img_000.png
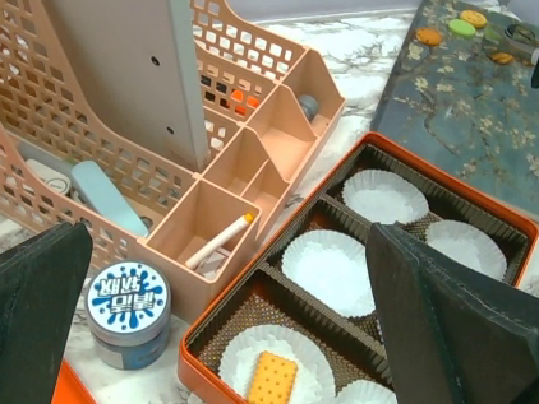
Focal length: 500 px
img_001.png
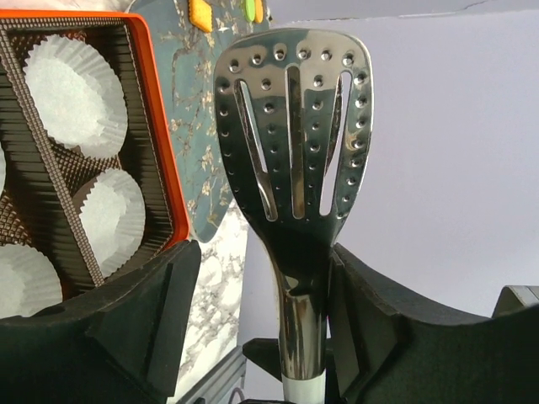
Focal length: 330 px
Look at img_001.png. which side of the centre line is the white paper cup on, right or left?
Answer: Left.
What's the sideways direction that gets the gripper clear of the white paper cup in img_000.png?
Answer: Left.
